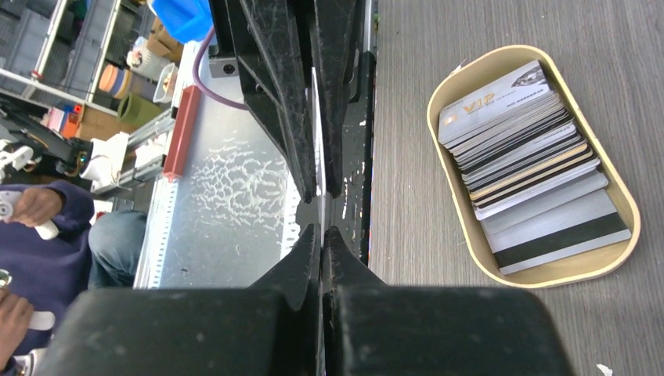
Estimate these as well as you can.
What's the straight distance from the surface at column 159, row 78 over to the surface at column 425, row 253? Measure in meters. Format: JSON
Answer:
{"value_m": 3.43}
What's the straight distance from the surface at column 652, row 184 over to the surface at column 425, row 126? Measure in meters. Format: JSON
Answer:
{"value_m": 0.19}
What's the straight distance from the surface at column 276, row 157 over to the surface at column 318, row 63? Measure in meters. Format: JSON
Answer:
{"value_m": 0.38}
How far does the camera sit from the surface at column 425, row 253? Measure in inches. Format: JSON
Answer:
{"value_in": 13}
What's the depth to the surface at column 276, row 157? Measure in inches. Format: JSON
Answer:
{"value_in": 20}
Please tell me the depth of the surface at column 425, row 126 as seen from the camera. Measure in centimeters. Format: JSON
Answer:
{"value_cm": 36}
